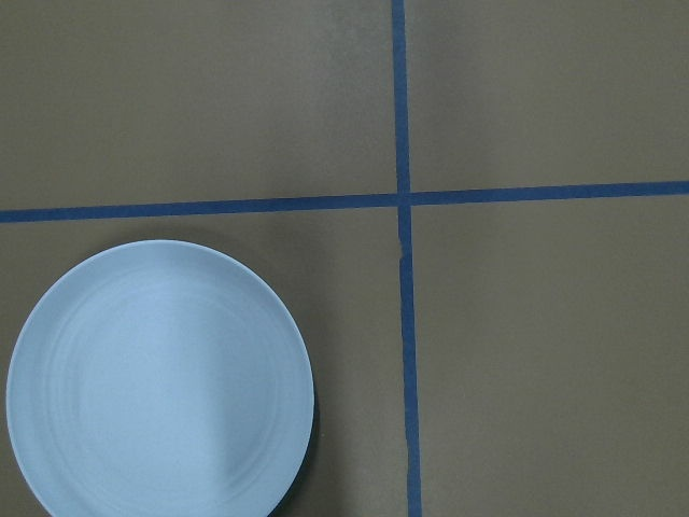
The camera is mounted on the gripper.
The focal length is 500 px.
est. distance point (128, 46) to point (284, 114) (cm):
14.3
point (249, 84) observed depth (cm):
39.9
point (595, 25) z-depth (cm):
38.4
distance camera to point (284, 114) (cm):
39.6
